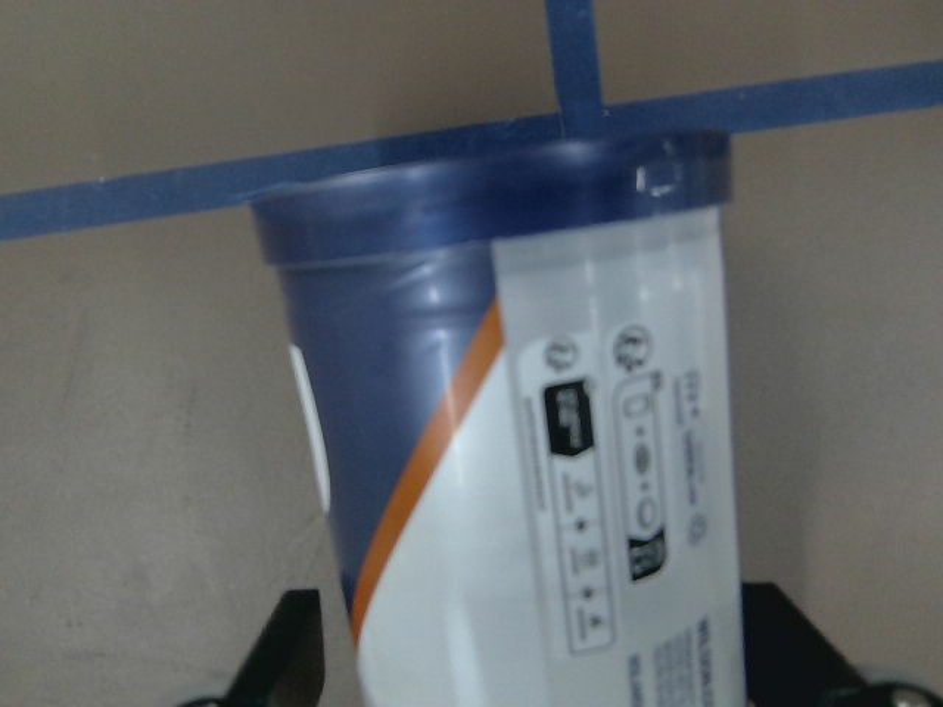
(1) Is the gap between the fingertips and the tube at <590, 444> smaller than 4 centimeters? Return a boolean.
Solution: False
